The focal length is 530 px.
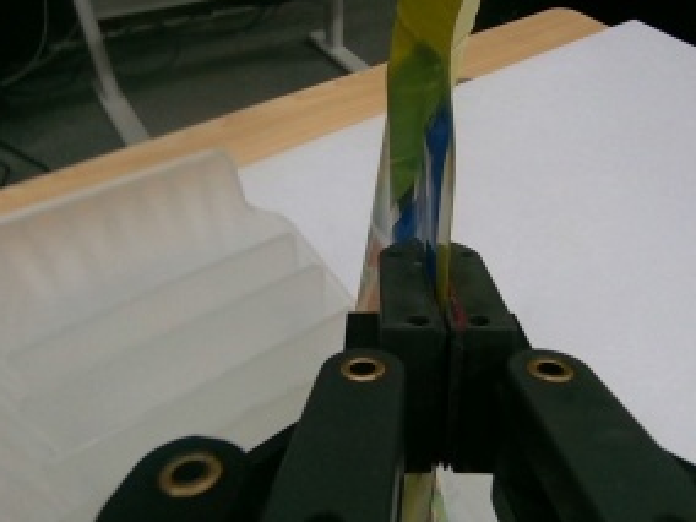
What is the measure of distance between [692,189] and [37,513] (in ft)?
1.42

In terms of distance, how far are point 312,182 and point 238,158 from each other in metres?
0.08

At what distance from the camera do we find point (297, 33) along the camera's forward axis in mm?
1890

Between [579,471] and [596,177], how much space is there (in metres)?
0.38

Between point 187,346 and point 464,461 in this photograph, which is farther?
point 187,346

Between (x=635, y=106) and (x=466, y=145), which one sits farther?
(x=635, y=106)

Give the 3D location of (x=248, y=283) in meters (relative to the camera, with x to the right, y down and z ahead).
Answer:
(-0.045, 0.010, 0.248)

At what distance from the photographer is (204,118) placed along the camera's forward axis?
152.5 cm

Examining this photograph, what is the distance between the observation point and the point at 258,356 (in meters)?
0.25

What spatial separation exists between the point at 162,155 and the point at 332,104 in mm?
155

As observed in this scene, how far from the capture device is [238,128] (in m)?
0.45

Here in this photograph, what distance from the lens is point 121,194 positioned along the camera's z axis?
0.761 ft

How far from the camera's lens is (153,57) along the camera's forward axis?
1743mm

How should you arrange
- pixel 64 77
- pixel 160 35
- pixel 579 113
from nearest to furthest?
pixel 579 113, pixel 64 77, pixel 160 35

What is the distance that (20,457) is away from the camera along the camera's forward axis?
179 mm

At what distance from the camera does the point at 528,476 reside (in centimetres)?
6.8

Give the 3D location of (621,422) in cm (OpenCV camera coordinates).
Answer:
(3.2, 1.9, 6.0)

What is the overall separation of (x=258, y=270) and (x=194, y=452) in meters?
0.19

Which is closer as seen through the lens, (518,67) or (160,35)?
(518,67)

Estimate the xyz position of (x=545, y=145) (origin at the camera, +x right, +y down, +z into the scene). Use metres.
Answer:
(0.156, -0.091, 0.413)

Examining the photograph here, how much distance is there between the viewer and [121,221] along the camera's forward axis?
0.778 ft

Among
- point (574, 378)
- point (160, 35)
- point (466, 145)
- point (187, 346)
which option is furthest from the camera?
point (160, 35)

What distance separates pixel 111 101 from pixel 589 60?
1.34m
